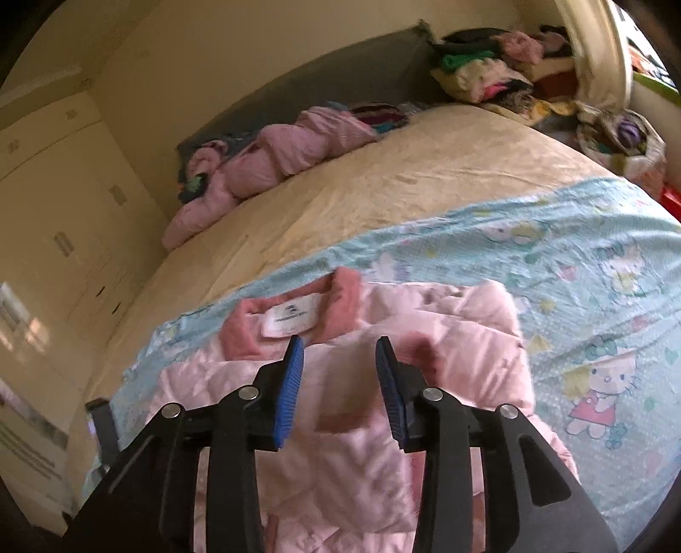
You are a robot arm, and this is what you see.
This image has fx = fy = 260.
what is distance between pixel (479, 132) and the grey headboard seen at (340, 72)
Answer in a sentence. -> Pixel (479, 132) and the grey headboard seen at (340, 72) sit about 114 cm from each other.
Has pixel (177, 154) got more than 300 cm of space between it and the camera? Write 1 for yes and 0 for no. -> 0
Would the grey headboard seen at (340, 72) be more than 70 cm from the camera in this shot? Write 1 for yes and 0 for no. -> 1
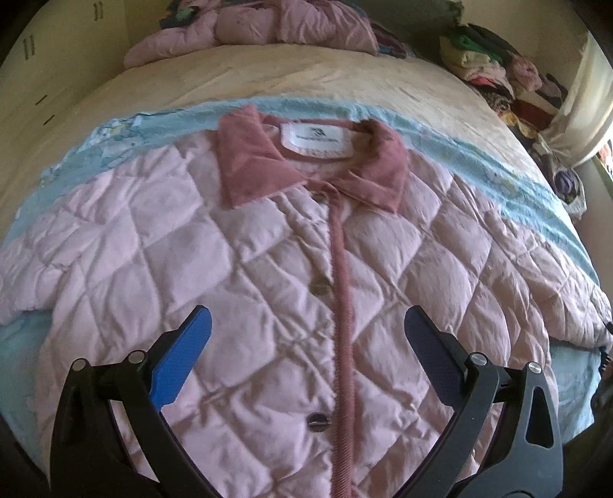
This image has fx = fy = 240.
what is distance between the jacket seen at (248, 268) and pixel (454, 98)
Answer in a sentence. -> The jacket seen at (248, 268) and pixel (454, 98) sit about 91 cm from each other.
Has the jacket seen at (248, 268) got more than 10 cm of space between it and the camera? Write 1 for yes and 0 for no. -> 1
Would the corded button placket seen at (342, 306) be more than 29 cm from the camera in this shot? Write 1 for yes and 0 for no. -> 0
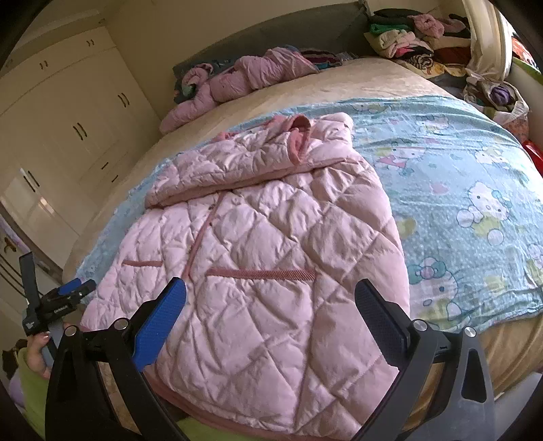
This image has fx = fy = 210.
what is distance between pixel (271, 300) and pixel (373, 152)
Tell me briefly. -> Pixel (271, 300) and pixel (373, 152) sit about 32 cm from each other.
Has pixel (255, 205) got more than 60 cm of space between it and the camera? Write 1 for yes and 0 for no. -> 0
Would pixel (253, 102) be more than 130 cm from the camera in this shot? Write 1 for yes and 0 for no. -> 0
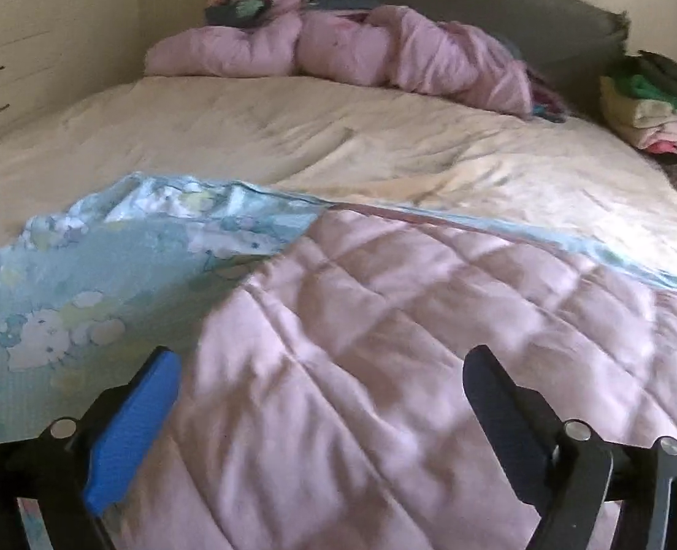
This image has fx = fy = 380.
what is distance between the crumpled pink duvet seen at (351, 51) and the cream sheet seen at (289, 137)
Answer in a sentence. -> The crumpled pink duvet seen at (351, 51) and the cream sheet seen at (289, 137) sit about 60 cm from each other.
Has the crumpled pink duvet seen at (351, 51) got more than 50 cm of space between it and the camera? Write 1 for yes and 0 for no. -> 1
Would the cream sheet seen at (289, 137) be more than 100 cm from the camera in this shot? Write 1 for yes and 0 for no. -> 0
